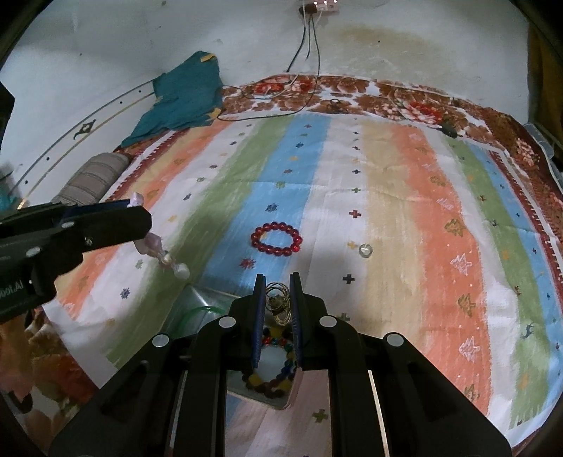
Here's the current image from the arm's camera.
sensor-to-point at column 440, row 256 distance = 10.3 inches
distance camera to the point at column 369, row 76 = 28.4 inches
depth to the point at column 302, row 230 = 12.9 inches
the point at column 426, row 320 distance to camera = 8.1 inches
